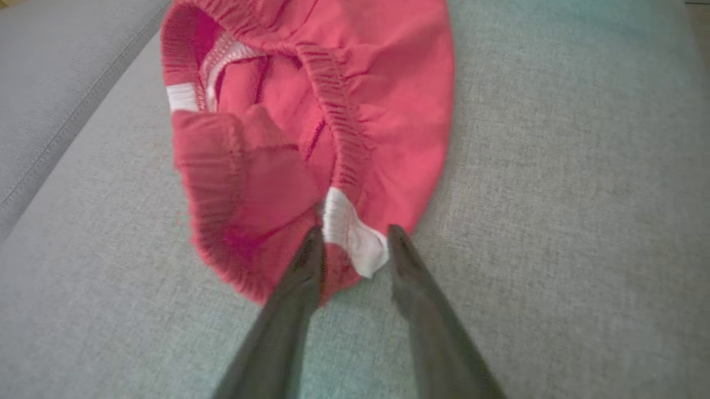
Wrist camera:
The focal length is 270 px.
Distance from camera to the point at x=360, y=303: does it exceed 27 centimeters?
1) Yes 2) No

2

So how far away from us is the point at x=543, y=31 in this picture?
1) 29.4 centimeters 2) 14.6 centimeters

2

How far is the point at x=624, y=204 away from the point at x=543, y=31?
1) 1.2 centimeters 2) 2.5 centimeters 3) 10.5 centimeters 4) 5.1 centimeters

3

Where along the depth axis is the point at x=624, y=204, counting from the camera?
1) 3.2 centimeters 2) 11.1 centimeters 3) 1.7 centimeters 4) 6.0 centimeters

2

Is distance camera to the point at x=234, y=85 smaller than 29 centimeters?
1) Yes 2) No

1

